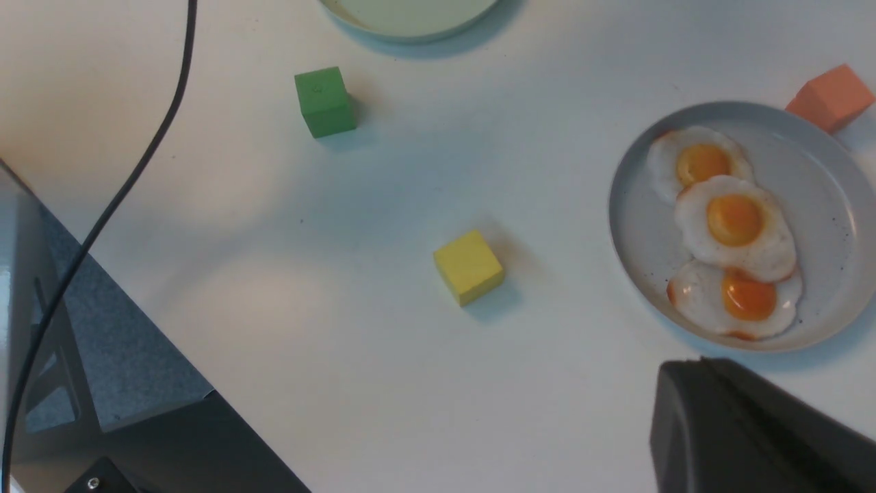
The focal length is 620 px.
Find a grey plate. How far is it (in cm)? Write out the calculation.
Pixel: (807, 170)
Edges: (742, 103), (742, 348)
Apparent size = 348 − 103 = 245 px
Real size ≈ 18.2 cm
Distance from the camera = focal length × real size / apparent size = 620 × 18.2 / 245 = 46.1 cm
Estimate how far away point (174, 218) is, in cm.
47.5
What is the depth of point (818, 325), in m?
0.418
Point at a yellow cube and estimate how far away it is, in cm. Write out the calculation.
Pixel: (469, 268)
Edges: (453, 241), (485, 293)
Apparent size = √((485 − 453)² + (293 − 241)²) = 61 px
Real size ≈ 4.2 cm
Distance from the camera = focal length × real size / apparent size = 620 × 4.2 / 61 = 42.7 cm
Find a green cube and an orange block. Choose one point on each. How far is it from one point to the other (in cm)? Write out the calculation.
Green cube: pixel (324, 98), depth ≈ 46.1 cm
Orange block: pixel (835, 96), depth ≈ 44.0 cm
Difference across the image ≈ 36.5 cm
Depth difference = 46.1 − 44.0 = 2.1 cm
Distance = √(difference across the image² + depth difference²) = √(36.5² + 2.1²) = 36.6 cm
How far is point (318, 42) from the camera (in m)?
0.522
